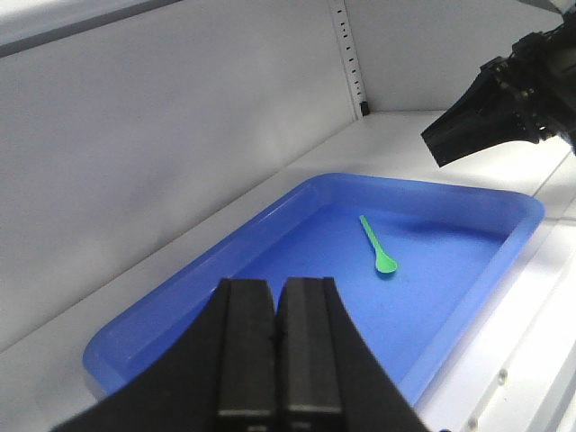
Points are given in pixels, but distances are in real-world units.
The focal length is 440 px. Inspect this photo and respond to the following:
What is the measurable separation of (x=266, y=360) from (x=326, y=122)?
67.9 centimetres

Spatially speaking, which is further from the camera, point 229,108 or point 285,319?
point 229,108

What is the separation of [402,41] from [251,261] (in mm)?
435

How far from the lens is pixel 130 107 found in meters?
0.529

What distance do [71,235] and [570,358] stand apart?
473 millimetres

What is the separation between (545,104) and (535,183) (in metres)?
0.156

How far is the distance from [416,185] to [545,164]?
0.480 ft

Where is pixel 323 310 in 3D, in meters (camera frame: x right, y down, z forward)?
(0.010, 0.025, 0.099)

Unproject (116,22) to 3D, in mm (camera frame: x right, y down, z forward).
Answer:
(-180, -195, 507)

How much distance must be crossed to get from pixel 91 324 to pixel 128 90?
0.863ft

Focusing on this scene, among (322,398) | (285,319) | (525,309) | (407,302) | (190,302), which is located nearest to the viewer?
(322,398)

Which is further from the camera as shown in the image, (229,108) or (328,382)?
(229,108)

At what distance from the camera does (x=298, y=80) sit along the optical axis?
0.689 m

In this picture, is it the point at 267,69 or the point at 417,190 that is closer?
the point at 417,190

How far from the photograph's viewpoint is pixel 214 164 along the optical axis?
61.3 centimetres

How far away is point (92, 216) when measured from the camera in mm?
517

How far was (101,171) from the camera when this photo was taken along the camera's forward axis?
517 mm

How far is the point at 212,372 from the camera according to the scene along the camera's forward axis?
0.250 ft

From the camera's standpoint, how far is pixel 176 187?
58.1 cm

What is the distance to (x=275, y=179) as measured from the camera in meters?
0.652

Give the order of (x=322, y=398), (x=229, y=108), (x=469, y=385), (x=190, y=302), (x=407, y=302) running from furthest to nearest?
(x=229, y=108) > (x=190, y=302) > (x=407, y=302) > (x=469, y=385) > (x=322, y=398)

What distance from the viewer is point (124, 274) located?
20.91 inches

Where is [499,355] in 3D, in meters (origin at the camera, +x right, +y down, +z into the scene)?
(0.137, 0.098, 0.277)
